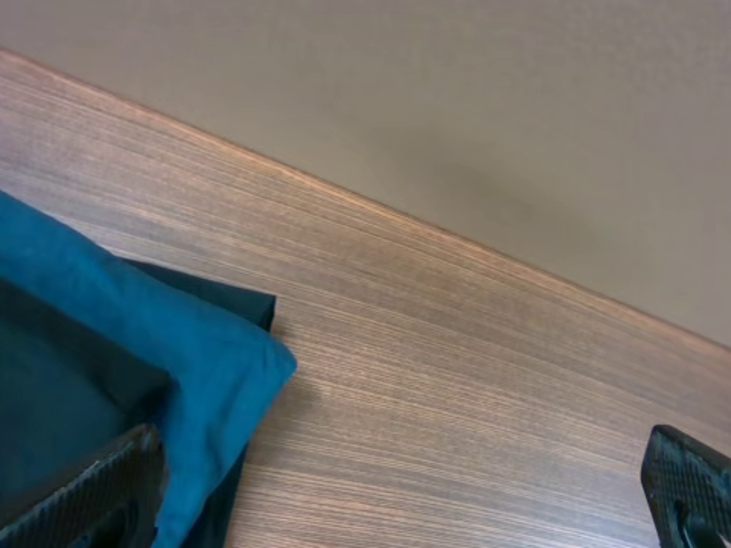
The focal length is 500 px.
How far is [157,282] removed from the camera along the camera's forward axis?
30.0 centimetres

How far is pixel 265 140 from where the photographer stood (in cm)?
43.0

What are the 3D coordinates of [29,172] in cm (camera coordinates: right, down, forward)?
(-24.7, -7.5, 38.7)

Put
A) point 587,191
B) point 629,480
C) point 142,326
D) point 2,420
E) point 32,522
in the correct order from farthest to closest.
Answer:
point 629,480 > point 587,191 > point 142,326 > point 2,420 > point 32,522

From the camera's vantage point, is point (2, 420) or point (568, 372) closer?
point (2, 420)

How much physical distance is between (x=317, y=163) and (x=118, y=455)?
0.376m

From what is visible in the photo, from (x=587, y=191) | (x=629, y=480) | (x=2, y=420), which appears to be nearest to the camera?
(x=2, y=420)

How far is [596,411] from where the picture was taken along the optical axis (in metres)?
0.442

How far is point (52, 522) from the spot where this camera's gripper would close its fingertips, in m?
0.056

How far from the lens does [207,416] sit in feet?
0.901

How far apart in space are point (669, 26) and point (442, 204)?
8.90 inches

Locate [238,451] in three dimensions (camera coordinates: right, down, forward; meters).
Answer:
(-0.071, 0.100, 0.284)

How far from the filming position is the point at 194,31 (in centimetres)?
34.7

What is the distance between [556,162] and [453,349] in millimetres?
177

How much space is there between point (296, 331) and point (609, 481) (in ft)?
0.997

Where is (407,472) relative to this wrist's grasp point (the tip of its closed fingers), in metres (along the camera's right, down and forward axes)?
(0.024, 0.116, 0.276)

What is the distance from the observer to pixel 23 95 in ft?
1.352

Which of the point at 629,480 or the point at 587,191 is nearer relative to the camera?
the point at 587,191

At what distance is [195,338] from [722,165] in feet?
1.171

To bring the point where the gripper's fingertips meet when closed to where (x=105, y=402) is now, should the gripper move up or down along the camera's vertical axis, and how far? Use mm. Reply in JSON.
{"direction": "down", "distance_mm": 23}

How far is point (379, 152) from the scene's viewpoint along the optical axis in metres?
0.402

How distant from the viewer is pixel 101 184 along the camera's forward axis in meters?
0.399

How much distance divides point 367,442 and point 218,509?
11.7cm

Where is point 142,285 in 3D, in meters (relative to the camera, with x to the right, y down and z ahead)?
(-0.126, 0.007, 0.292)

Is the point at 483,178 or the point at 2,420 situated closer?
the point at 2,420

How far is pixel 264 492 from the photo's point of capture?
33.9 centimetres

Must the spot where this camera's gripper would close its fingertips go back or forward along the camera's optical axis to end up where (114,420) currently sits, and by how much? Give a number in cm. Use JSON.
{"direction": "forward", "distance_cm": 13.2}
